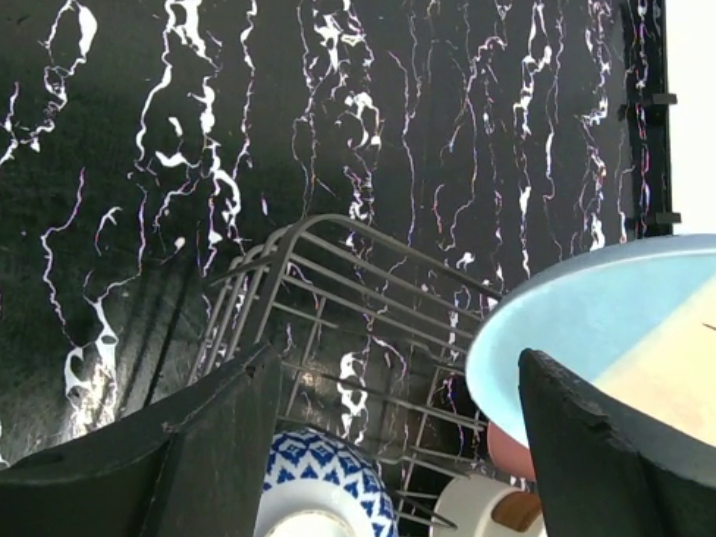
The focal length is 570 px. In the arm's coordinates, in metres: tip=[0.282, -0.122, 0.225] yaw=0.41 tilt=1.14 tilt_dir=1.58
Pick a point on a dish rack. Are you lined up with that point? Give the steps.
Dish rack: at (370, 323)
Spot straight below the gripper: (150, 356)
Offset right in the image: about 0.149 m
Offset up in the image: about 0.026 m
Image right, in the arm's axes = (cos(yaw), sin(yaw)) = (cos(0.41), sin(0.41)) = (0.917, 0.399)
Image up, in the arm's axes = (-sin(yaw), cos(yaw)) = (-0.399, 0.917)
Move = offset right * image right + offset up * image up = 0.149 * (0.917, 0.399) + 0.026 * (-0.399, 0.917) = (0.126, 0.083) m
Target = tip + move = (0.282, -0.122) + (0.126, 0.083) = (0.408, -0.039) m
Distance to move = sqrt(0.126^2 + 0.083^2) = 0.151 m
Lined up (within 0.02 m)? 0.151 >= 0.02, so no
